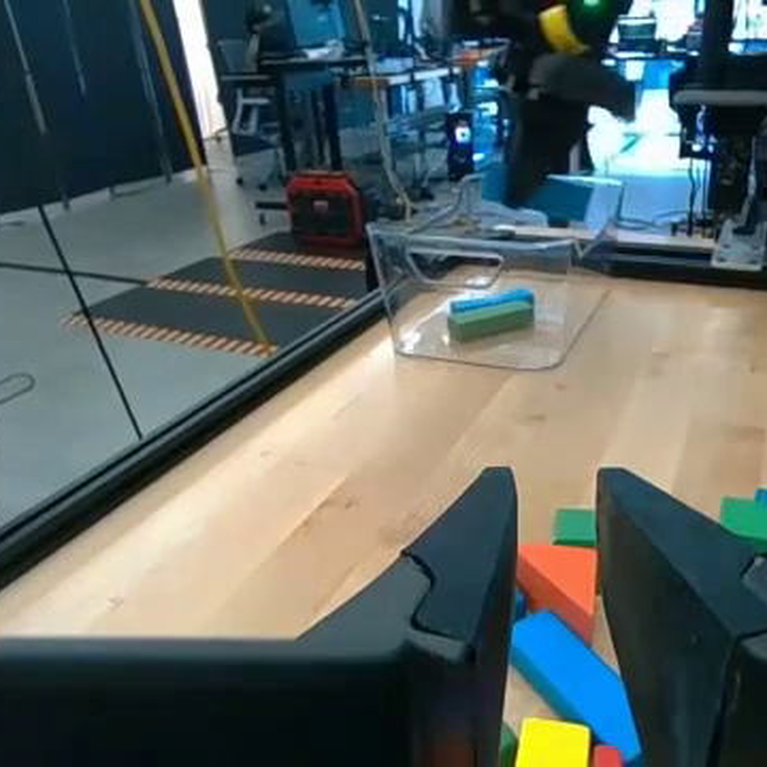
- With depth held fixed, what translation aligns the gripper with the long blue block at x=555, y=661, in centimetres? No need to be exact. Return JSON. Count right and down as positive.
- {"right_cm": 2, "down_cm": 14}
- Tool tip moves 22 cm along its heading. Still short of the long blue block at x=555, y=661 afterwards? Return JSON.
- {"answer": false}
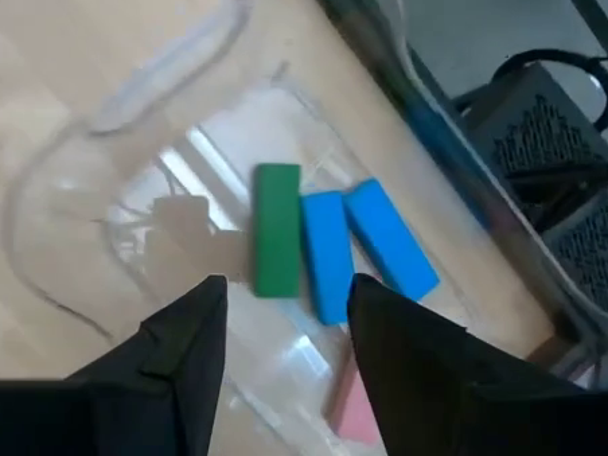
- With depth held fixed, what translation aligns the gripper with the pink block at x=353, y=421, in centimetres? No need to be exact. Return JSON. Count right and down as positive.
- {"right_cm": 5, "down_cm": 14}
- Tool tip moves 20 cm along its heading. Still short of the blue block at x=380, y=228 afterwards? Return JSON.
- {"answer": false}
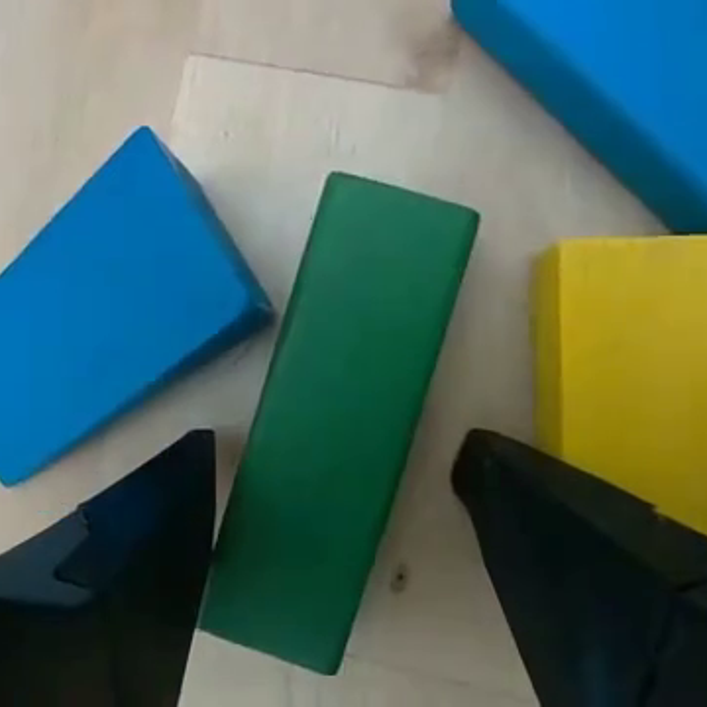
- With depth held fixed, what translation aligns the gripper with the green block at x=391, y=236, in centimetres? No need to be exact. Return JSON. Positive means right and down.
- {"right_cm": 0, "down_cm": -4}
